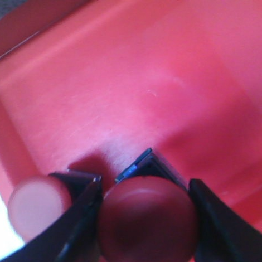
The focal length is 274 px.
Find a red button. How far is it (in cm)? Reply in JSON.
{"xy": [149, 220], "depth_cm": 9.1}
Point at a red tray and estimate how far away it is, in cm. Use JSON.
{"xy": [202, 89], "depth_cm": 23.1}
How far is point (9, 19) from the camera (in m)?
0.214
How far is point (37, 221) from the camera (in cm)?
15.9
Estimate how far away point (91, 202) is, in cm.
9.4
